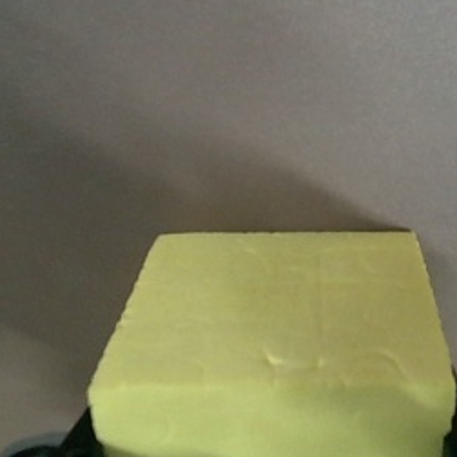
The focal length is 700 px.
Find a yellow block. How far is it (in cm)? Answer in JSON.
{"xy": [274, 392], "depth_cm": 11.6}
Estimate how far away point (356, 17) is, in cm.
15.5
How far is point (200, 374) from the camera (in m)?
0.118
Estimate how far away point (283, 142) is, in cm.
16.2
